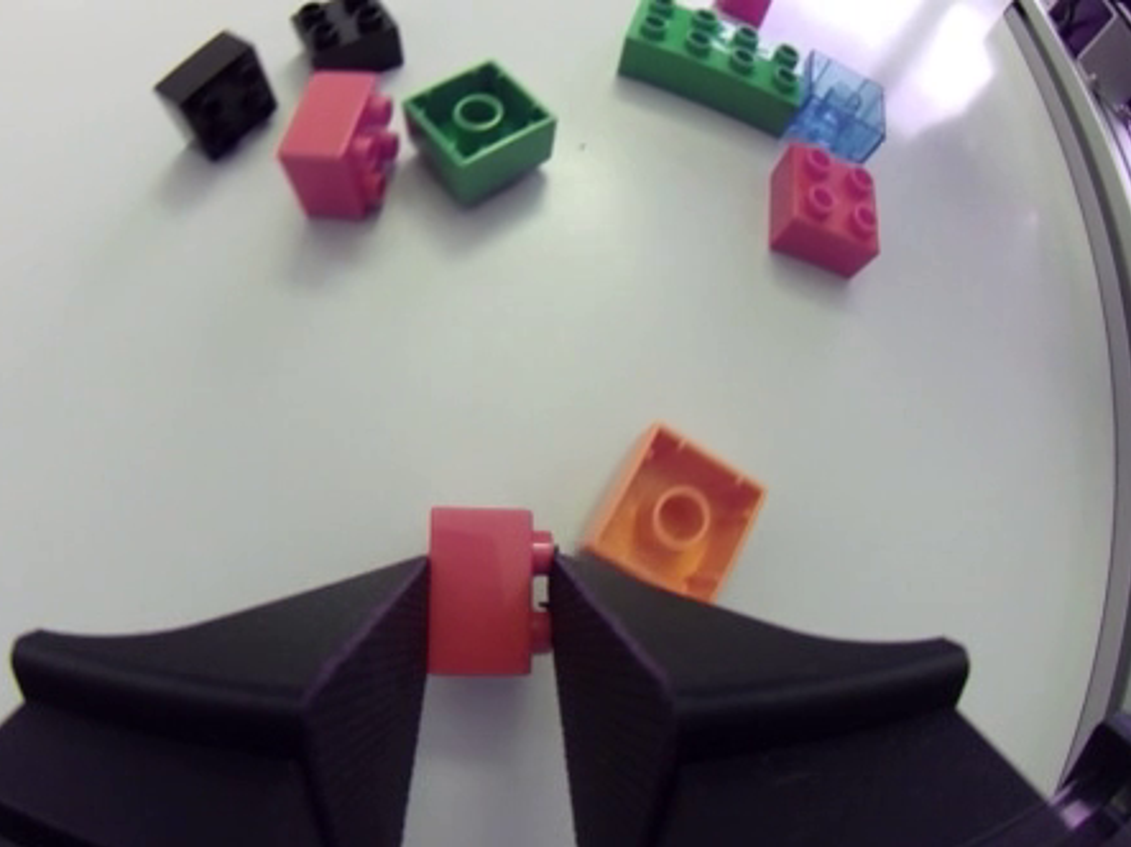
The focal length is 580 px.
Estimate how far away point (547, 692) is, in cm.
13.0
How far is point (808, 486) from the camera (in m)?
0.141
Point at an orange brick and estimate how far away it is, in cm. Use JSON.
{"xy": [672, 514], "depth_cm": 12.4}
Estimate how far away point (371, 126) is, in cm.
14.3
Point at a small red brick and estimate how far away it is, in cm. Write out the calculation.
Location: (481, 575)
Edges: (486, 674), (491, 508)
Size in the image = √((491 − 486)² + (674 − 508)²) = 166 px
Real size ≈ 3.6 cm
Distance from the camera = focal length × real size / size in the image = 580 × 3.6 / 166 = 12.6 cm
